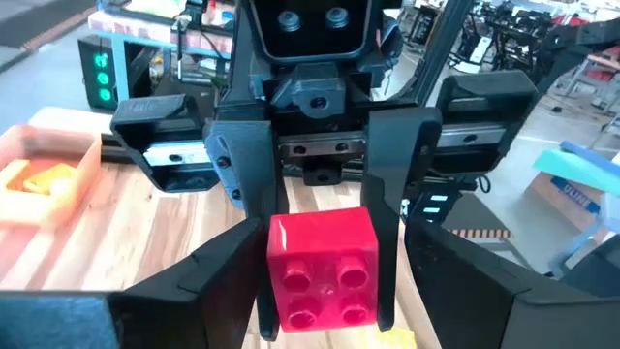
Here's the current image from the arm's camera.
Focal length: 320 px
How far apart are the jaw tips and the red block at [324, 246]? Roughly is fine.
roughly 2 cm
